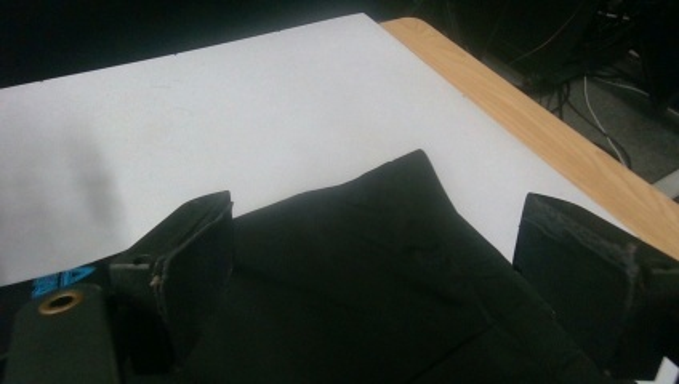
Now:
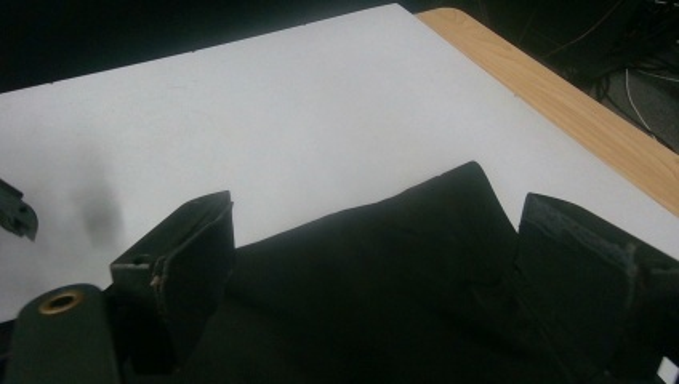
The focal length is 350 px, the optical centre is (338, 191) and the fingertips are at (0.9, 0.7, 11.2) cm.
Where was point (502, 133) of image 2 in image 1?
[449, 128]
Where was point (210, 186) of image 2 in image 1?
[193, 172]
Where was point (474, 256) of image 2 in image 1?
[419, 227]
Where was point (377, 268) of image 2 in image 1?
[339, 237]
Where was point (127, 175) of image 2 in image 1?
[116, 163]
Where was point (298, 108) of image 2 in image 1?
[272, 105]
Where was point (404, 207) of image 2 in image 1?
[363, 188]
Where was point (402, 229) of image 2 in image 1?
[360, 206]
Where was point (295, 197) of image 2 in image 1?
[269, 180]
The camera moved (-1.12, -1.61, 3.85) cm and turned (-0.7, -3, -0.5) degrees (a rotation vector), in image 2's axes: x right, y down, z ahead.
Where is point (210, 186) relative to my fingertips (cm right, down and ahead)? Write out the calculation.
Match in image 1: (193, 172)
Lens distortion: small
Without the rotation = (193, 172) rotated by (0.7, 3, 0.5) degrees = (214, 167)
Disparity in y = 167 - 186 = -19 px
Pixels from centre = 167 - 191 = -24 px
Depth = (focal length · move down - pixels from centre · move ahead) / disparity = (350 · (-1.61) - (-24) · 3.85) / (-19) = (-563.5 - (-92.4)) / (-19) = -471.1 / (-19) = 24.8 cm
Right of the camera = (x - centre x) · depth / focal length = (210 - 338) · 24.8 / 350 = -9.1 cm
Down from the camera = (y - centre y) · depth / focal length = (186 - 191) · 24.8 / 350 = -0.4 cm
Offset = (right, down, depth) - fingertips = (-9.1, -0.4, 24.8) - (0.9, 0.7, 11.2) = (-10.0, -1.1, 13.6) cm
Between the fingers? no
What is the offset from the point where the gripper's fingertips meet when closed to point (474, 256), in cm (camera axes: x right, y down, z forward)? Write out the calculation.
Match in image 1: (419, 227)
Lens distortion: small
Without the rotation = (419, 227) rotated by (0.7, 3, 0.5) degrees = (438, 224)
Disparity in x = 438 - 474 = -36 px
Pixels from centre = 438 - 338 = 100 px
Depth = (focal length · move right - pixels from centre · move ahead) / disparity = (350 · (-1.12) - 100 · 3.85) / (-36) = (-392 - 385) / (-36) = -777 / (-36) = 21.6 cm
Right of the camera = (x - centre x) · depth / focal length = (474 - 338) · 21.6 / 350 = 8.4 cm
Down from the camera = (y - centre y) · depth / focal length = (256 - 191) · 21.6 / 350 = 4.0 cm
Offset = (right, down, depth) - fingertips = (8.4, 4.0, 21.6) - (0.9, 0.7, 11.2) = (7.5, 3.3, 10.4) cm
Between the fingers? no
